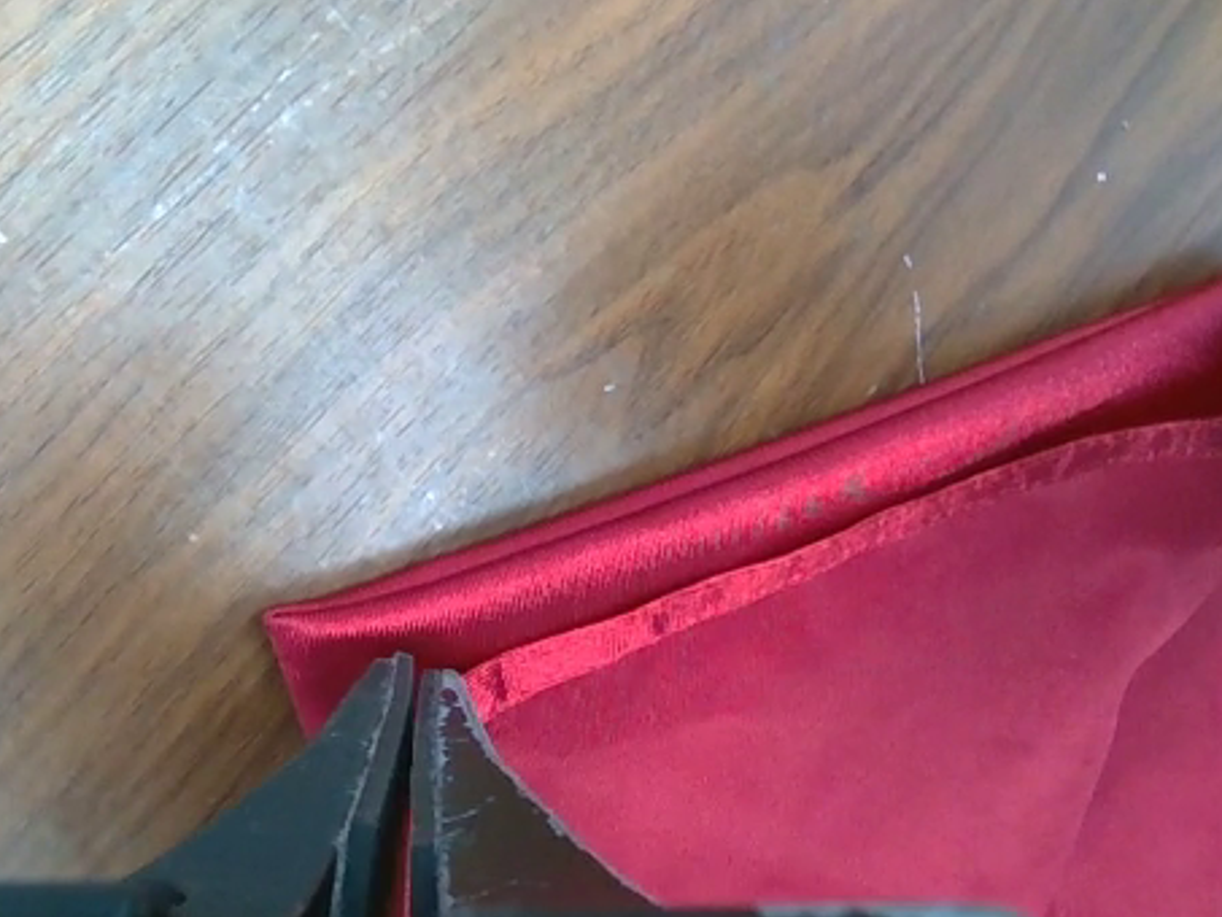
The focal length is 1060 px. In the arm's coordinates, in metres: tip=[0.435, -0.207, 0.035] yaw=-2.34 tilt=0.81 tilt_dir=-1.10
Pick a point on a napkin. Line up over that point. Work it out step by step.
Napkin: at (888, 643)
Where the gripper would land: (382, 661)
Gap right in the image ~ 0.098 m
Gap up in the image ~ -0.003 m
Image right, in the arm's axes = (cos(yaw), sin(yaw)) = (cos(-2.34), sin(-2.34)) = (-0.696, -0.718)
Image up, in the arm's axes = (-sin(yaw), cos(yaw)) = (0.718, -0.696)
Move = gap right * image right + gap up * image up = 0.098 * (-0.696, -0.718) + (-0.003) * (0.718, -0.696) = (-0.070, -0.068) m
Goal = tip + move = (0.435, -0.207) + (-0.070, -0.068) = (0.365, -0.275) m
Length of the move = sqrt((-0.070)**2 + (-0.068)**2) = 0.098 m
Lined up to begin with (within 0.02 m)? 0.098 >= 0.02, so no
